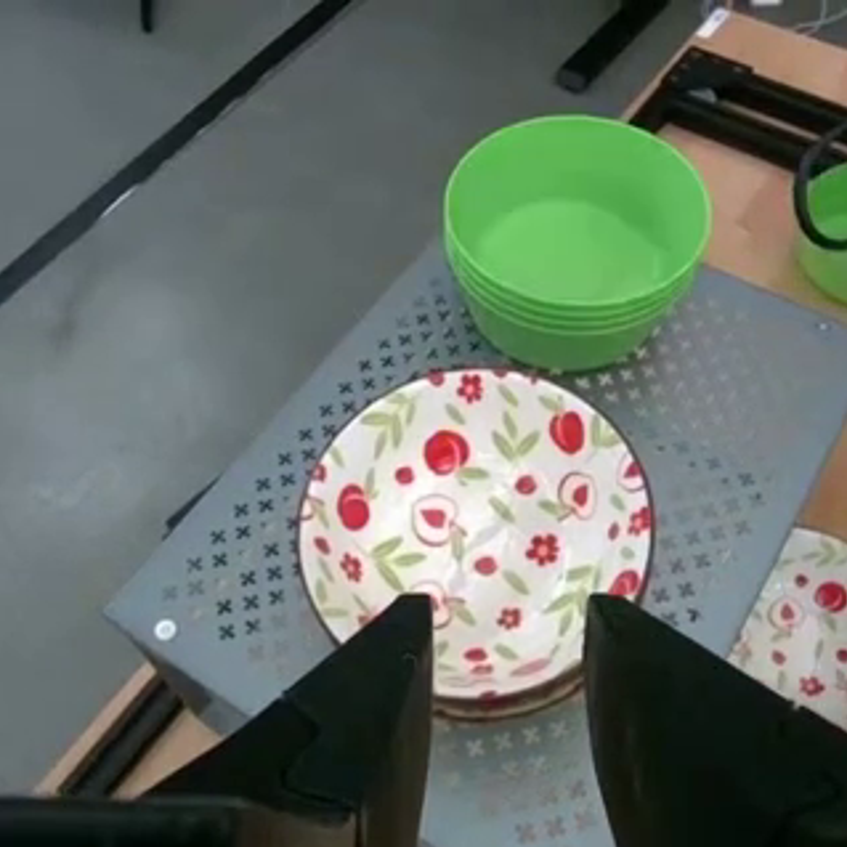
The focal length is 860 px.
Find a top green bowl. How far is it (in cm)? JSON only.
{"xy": [580, 203], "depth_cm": 44.7}
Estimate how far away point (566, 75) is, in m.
2.117
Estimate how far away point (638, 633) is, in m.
0.094
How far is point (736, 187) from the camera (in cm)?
71.2
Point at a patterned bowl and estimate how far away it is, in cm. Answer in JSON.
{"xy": [832, 638], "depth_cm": 50.0}
